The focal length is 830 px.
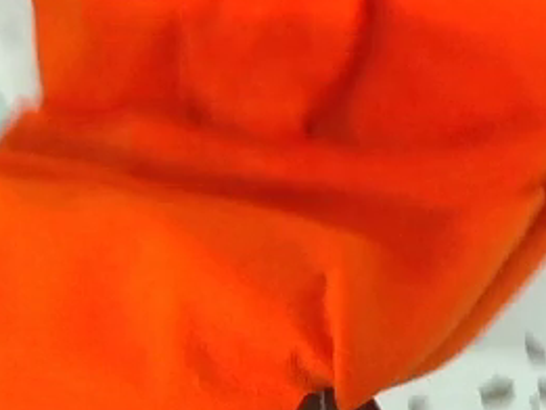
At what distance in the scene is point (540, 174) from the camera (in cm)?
25.6

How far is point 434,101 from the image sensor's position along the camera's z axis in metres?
0.27

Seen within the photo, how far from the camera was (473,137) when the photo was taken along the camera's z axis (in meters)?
0.27

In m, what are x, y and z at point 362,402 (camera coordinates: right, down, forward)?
(0.016, 0.036, 0.148)

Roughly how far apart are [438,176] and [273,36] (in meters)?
0.07

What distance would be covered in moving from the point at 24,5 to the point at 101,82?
0.05 meters

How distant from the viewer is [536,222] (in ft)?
0.86

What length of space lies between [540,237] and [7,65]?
0.22 metres

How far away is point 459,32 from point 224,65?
0.265 feet

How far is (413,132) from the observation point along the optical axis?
277 millimetres

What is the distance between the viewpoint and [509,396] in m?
0.29

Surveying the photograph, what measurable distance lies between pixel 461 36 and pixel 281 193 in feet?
0.25

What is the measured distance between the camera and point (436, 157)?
270 mm

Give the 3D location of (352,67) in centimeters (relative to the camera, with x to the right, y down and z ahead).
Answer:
(2.7, -4.5, 28.1)

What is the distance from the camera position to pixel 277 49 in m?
0.29

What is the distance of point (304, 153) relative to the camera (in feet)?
0.93

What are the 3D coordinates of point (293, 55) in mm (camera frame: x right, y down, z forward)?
(8, -49, 285)
